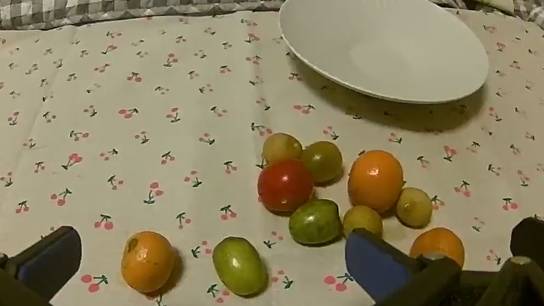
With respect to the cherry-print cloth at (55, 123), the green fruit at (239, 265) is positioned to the right in the frame.
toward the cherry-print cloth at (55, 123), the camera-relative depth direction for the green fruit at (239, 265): farther
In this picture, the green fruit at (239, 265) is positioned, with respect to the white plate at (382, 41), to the left.
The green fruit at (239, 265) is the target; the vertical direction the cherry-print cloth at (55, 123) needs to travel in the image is down.
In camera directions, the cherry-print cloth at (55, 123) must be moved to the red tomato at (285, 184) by 19 cm right, 4 cm down and 9 cm back.
